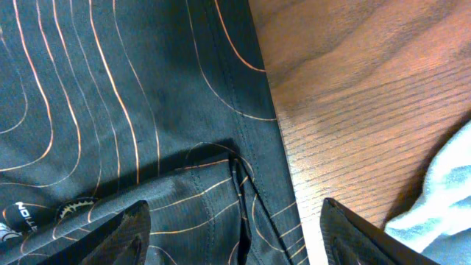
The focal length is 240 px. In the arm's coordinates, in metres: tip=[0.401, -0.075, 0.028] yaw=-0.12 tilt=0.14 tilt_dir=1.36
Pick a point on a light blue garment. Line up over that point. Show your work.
Light blue garment: pixel (430, 228)
Where the gripper would land: (232, 178)
Error right in the picture ≈ 0.111 m
Error up in the picture ≈ -0.030 m
Picture right, in the arm's axes = (cos(yaw), sin(yaw)) = (cos(-0.12), sin(-0.12)) = (0.993, -0.120)
Picture up, in the arm's axes = (-sin(yaw), cos(yaw)) = (0.120, 0.993)
Move = error right × picture right + error up × picture up = 0.111 × (0.993, -0.120) + (-0.030) × (0.120, 0.993) = (0.107, -0.043) m
Target = tip + move = (0.401, -0.075) + (0.107, -0.043) = (0.508, -0.118) m
Length of the move = √(0.107² + (-0.043)²) = 0.115 m
Lined up to begin with (within 0.02 m)? 0.115 ≥ 0.02, so no
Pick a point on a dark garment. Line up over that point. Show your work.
Dark garment: pixel (137, 117)
Where the gripper would land: (232, 178)
Error right in the picture ≈ -0.048 m
Error up in the picture ≈ 0.033 m
Picture right, in the arm's axes = (cos(yaw), sin(yaw)) = (cos(-0.12), sin(-0.12)) = (0.993, -0.120)
Picture up, in the arm's axes = (-sin(yaw), cos(yaw)) = (0.120, 0.993)
Move = error right × picture right + error up × picture up = -0.048 × (0.993, -0.120) + 0.033 × (0.120, 0.993) = (-0.044, 0.039) m
Target = tip + move = (0.401, -0.075) + (-0.044, 0.039) = (0.357, -0.036) m
Length of the move = √((-0.044)² + 0.039²) = 0.059 m
Lined up to begin with (within 0.02 m)? 0.059 ≥ 0.02, so no
